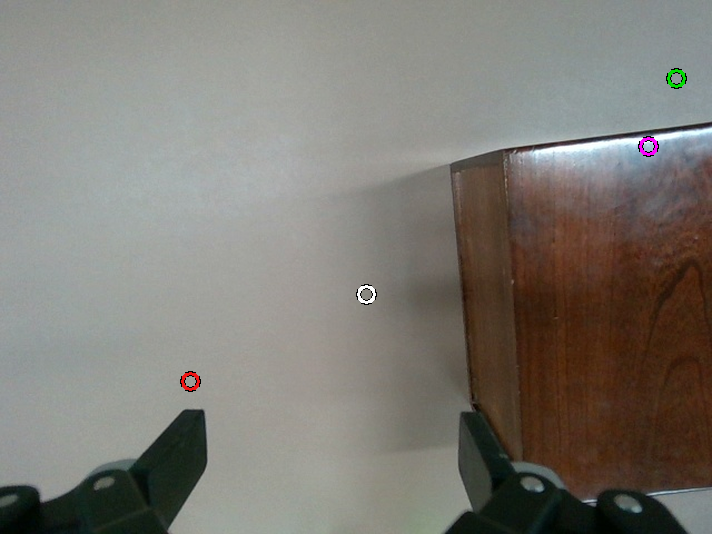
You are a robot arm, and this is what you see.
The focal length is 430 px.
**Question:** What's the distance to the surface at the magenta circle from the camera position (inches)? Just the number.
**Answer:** 14.1

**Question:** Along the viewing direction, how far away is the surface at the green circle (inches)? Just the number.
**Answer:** 21.6

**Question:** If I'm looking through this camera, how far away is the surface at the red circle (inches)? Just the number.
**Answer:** 24.6

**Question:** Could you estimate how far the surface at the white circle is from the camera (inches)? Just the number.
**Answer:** 23.7

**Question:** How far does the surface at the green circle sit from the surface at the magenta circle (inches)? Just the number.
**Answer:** 11.3

